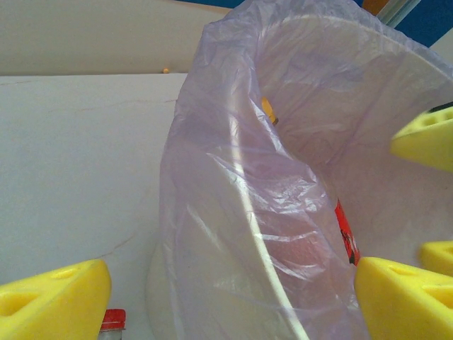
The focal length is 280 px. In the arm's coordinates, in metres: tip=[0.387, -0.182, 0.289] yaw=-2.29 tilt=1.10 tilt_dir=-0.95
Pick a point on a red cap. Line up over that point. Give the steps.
Red cap: at (110, 321)
Spot straight below the gripper: (231, 273)
Offset right in the picture ≈ -0.026 m
Offset up in the picture ≈ 0.005 m, ignoring height (the point only appears below the landing spot because of the viewpoint)
Picture right, in the arm's axes = (cos(yaw), sin(yaw)) = (cos(-2.29), sin(-2.29)) = (-0.659, -0.752)
Picture up, in the arm's axes = (-sin(yaw), cos(yaw)) = (0.752, -0.659)
Move = offset right * picture right + offset up * picture up = -0.026 * (-0.659, -0.752) + 0.005 * (0.752, -0.659) = (0.021, 0.016) m
New position = tip + move = (0.387, -0.182) + (0.021, 0.016) = (0.408, -0.166) m
Distance to move = sqrt(0.021^2 + 0.016^2) = 0.026 m
Lined up to begin with (within 0.02 m)? 0.026 >= 0.02, so no
